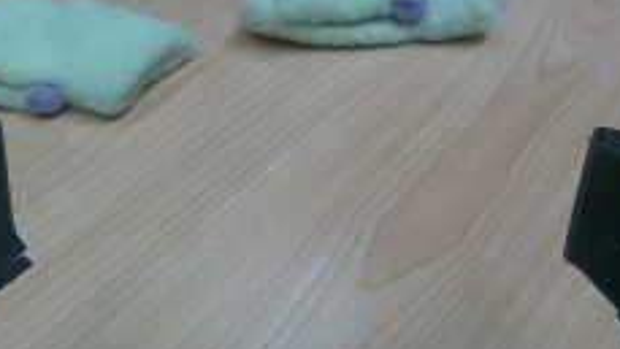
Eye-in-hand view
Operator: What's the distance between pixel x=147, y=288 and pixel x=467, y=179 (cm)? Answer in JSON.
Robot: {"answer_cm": 10.6}
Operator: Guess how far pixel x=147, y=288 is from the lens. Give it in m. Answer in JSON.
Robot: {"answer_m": 0.165}
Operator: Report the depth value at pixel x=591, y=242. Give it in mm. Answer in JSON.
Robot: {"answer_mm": 93}
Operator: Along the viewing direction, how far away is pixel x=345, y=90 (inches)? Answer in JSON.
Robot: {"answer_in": 9.4}
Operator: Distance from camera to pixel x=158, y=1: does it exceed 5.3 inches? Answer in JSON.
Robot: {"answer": true}
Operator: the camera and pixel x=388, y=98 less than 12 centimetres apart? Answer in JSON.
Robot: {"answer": false}
